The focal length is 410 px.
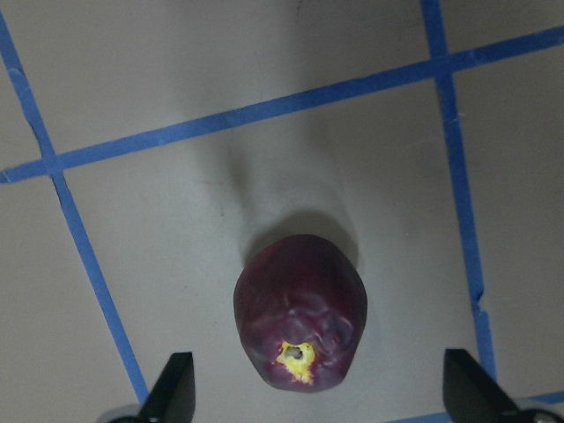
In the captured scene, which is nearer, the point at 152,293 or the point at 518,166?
the point at 518,166

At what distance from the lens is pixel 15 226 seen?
255mm

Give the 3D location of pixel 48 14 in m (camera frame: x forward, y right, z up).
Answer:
(0.223, -0.129, 0.109)

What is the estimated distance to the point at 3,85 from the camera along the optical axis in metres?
0.231

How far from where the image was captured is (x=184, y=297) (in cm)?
26.6

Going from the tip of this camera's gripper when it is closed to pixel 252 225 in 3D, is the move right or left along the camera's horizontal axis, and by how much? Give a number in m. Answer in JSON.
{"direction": "left", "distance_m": 0.032}

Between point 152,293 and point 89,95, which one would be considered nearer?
point 89,95

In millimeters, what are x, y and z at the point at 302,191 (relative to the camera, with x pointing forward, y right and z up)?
(245, 11, 13)

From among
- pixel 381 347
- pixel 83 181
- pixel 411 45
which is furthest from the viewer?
pixel 381 347

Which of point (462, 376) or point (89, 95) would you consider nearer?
point (462, 376)

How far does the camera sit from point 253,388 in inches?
11.13

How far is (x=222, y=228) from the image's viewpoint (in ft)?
0.831

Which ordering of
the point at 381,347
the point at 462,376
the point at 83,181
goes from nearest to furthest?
1. the point at 462,376
2. the point at 83,181
3. the point at 381,347

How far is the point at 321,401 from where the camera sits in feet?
0.931

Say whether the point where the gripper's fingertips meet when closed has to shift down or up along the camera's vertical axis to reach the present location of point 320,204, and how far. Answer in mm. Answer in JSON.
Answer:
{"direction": "up", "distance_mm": 63}

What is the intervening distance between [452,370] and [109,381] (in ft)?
0.783

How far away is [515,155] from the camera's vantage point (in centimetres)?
23.5

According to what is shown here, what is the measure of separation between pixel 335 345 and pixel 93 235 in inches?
6.41

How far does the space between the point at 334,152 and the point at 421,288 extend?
104 millimetres

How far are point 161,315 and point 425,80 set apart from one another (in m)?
0.217

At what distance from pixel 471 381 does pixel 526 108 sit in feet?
0.561

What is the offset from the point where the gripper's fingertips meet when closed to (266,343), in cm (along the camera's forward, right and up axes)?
(4.0, -2.1, -0.6)

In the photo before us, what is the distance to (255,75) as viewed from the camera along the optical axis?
229 millimetres

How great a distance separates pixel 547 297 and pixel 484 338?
0.047 meters

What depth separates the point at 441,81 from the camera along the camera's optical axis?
22.3 cm

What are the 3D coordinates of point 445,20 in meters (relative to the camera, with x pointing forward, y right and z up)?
(0.217, 0.086, 0.102)

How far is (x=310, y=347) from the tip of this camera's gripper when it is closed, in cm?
4.0
